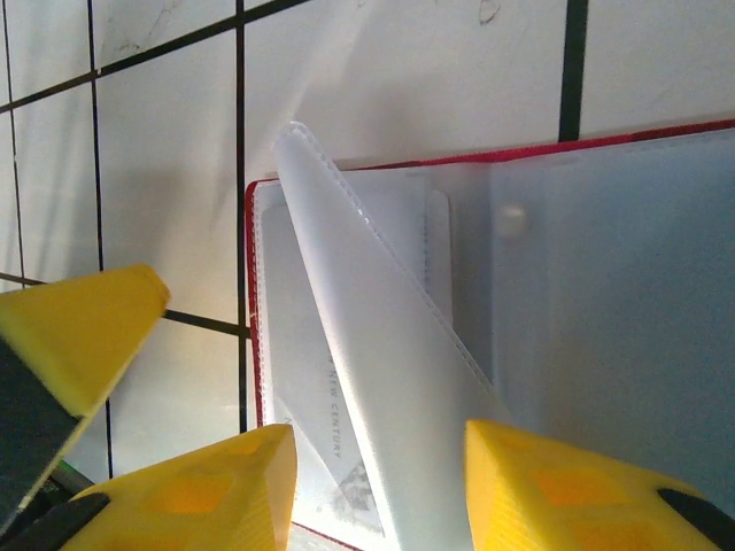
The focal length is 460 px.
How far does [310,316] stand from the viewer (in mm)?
131

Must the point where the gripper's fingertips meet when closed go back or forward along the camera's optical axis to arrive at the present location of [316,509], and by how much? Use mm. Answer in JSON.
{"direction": "forward", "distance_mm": 44}

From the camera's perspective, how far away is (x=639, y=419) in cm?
8.2

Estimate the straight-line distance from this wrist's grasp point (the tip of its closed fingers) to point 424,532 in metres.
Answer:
0.023

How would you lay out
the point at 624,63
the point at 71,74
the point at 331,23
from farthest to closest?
the point at 71,74 → the point at 331,23 → the point at 624,63

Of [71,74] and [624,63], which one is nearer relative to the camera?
[624,63]

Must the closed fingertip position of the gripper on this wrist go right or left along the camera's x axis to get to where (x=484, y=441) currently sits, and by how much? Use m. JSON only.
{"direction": "right", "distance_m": 0.018}

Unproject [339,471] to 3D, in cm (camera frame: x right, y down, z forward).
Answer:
(-0.8, 5.5, 13.0)

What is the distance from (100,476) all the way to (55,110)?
0.607 feet

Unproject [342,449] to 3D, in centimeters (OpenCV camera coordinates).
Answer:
(-0.7, 4.8, 12.8)

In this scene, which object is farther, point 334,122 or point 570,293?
point 334,122

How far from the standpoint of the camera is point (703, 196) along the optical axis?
0.249 feet

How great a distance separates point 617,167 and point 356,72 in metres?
0.068

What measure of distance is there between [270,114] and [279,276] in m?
0.049

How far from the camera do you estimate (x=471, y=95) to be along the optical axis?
0.328ft

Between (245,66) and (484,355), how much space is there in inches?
4.46

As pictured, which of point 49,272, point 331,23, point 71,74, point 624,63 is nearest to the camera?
point 624,63

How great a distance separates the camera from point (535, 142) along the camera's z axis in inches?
3.66

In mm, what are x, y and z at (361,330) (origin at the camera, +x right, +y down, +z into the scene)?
(-1, 11, 98)

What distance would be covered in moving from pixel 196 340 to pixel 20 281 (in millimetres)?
179

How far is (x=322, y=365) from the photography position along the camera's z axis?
13.0 cm

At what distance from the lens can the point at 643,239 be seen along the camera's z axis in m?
0.080

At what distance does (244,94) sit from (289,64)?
2.1cm

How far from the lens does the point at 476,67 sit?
0.324ft

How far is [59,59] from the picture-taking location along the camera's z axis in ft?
0.707

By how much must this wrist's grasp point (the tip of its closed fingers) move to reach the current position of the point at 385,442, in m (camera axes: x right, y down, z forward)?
(0.002, 0.001, 0.005)

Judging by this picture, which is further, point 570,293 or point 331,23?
point 331,23
